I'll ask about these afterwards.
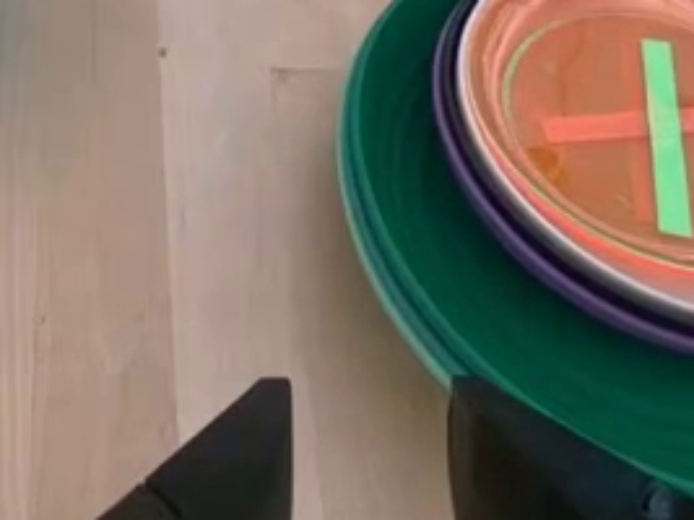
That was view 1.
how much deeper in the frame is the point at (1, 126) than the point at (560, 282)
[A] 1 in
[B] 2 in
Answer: [B]
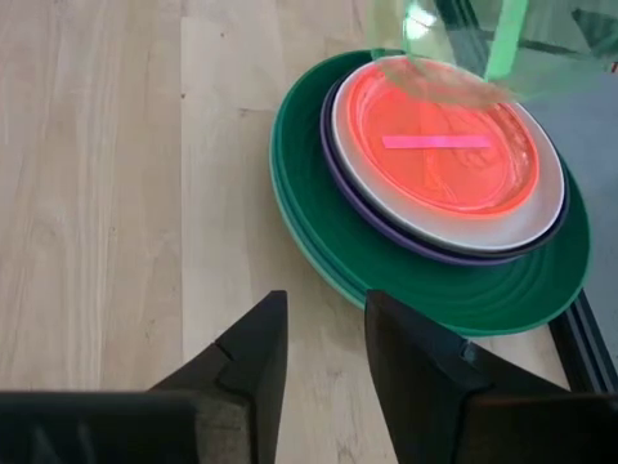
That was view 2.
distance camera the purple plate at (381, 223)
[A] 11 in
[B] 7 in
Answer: [A]
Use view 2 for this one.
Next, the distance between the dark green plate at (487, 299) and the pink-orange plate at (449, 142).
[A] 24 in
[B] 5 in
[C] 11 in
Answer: [B]
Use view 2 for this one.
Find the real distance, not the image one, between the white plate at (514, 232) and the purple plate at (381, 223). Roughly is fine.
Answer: 4 in
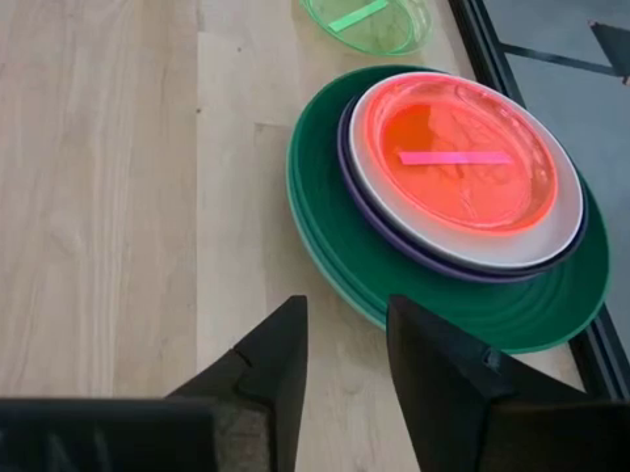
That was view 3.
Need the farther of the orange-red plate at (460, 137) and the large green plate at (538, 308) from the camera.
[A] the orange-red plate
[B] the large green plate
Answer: [A]
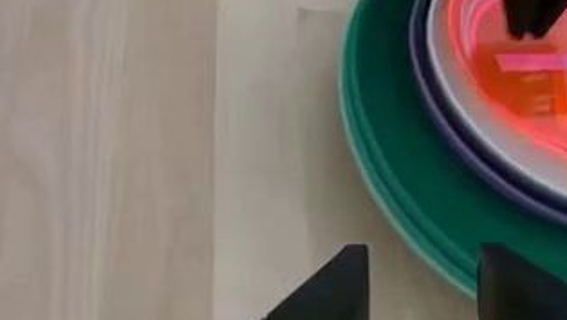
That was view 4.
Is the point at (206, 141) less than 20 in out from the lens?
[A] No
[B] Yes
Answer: [B]
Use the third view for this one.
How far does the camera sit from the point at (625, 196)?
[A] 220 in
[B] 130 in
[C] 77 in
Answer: [C]
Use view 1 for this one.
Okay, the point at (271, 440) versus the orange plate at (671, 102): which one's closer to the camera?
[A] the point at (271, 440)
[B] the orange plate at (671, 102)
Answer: [A]
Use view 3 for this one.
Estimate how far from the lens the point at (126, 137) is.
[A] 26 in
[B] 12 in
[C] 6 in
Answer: [B]
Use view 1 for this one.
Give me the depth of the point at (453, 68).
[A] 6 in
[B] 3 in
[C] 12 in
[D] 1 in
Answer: [C]
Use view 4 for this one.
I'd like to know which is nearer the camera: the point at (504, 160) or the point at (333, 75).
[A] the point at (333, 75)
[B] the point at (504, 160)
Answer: [B]
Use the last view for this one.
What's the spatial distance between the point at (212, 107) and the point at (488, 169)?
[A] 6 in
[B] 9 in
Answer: [A]
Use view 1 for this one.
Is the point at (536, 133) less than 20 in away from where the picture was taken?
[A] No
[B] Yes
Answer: [B]
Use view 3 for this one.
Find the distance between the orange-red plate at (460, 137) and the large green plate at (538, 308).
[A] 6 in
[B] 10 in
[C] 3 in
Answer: [A]
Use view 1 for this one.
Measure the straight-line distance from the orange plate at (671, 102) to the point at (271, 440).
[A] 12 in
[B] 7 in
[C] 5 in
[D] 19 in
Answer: [A]
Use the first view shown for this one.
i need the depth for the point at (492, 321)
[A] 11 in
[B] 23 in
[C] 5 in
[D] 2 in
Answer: [A]
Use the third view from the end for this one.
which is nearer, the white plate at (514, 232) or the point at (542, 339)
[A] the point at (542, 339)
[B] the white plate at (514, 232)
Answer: [B]
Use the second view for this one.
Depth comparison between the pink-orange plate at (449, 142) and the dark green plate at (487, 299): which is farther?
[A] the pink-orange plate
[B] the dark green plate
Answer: [A]
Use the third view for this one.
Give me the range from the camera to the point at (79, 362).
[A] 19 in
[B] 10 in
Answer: [B]
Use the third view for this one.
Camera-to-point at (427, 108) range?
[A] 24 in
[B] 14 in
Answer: [B]
